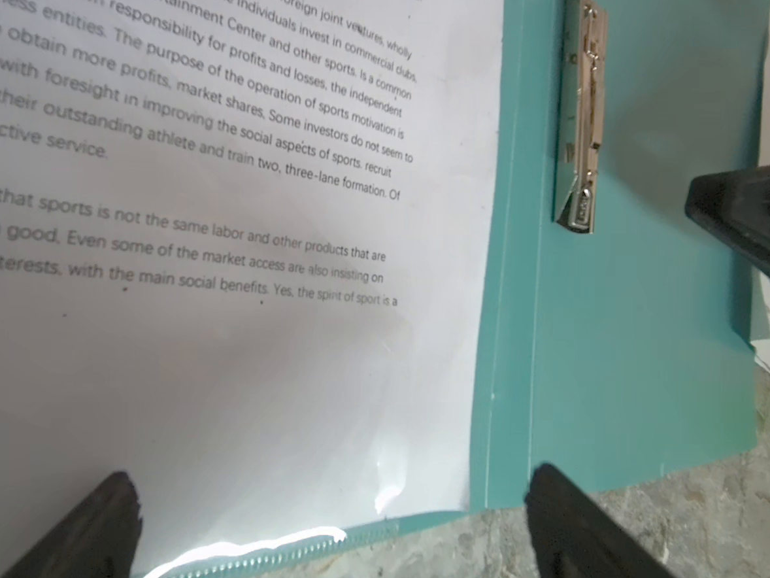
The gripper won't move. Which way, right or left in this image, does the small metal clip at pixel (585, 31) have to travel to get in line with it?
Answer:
Left
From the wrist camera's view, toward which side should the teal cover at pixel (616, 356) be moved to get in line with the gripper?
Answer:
Left
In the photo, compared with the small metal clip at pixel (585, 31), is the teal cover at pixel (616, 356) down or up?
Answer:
Down
